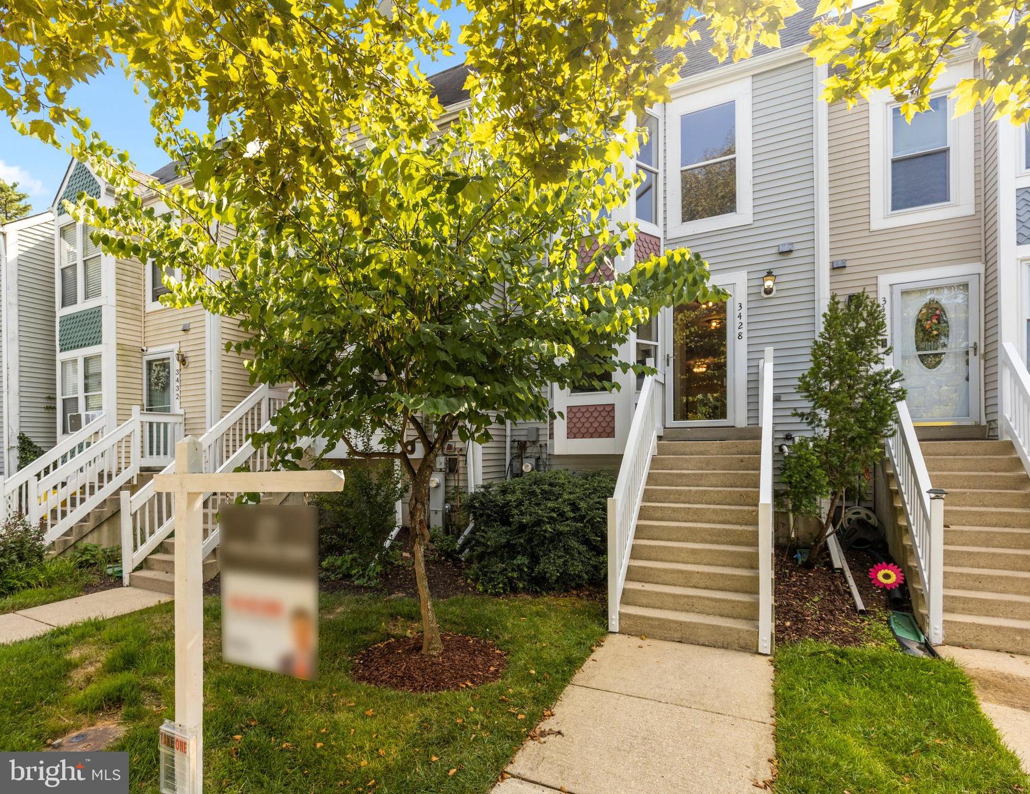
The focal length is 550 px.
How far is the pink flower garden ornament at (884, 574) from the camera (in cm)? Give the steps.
Opposite edges: (868, 575), (904, 575)
Actual span: about 34.3 cm
Span in pixels = 904 - 868 = 36 px
Distance from the camera = focal length * actual span / span in pixels = 550 * 34.3 / 36 = 524.0 cm
